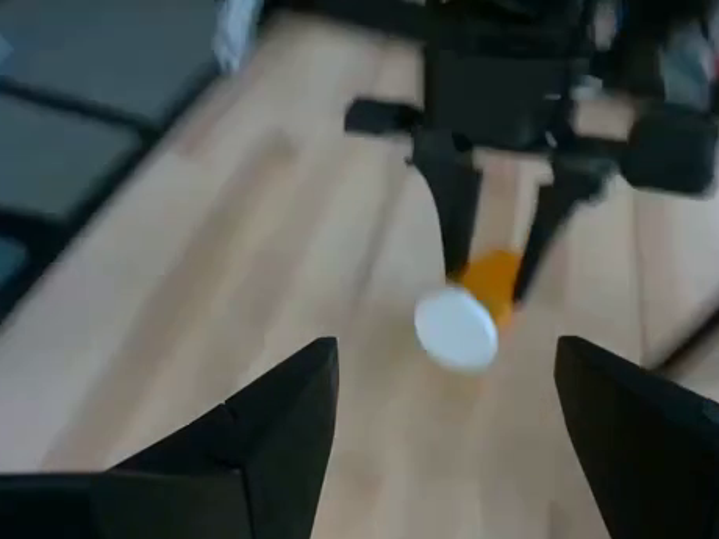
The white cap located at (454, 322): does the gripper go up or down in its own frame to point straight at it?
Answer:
down
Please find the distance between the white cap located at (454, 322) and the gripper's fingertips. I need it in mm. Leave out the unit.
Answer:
156
